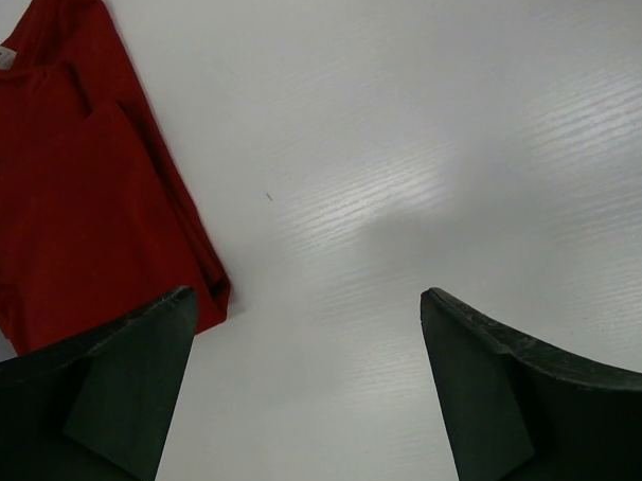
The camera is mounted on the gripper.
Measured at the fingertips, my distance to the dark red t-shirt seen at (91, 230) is 24 centimeters.
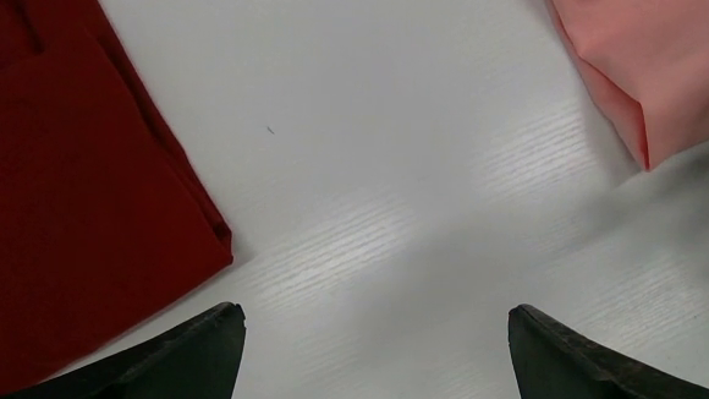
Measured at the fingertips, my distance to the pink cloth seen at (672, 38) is 28 centimeters.
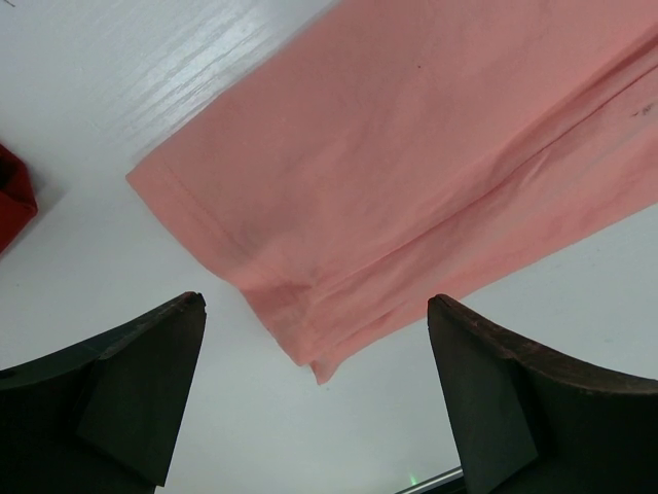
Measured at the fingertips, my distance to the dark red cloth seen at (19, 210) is 16 centimeters.
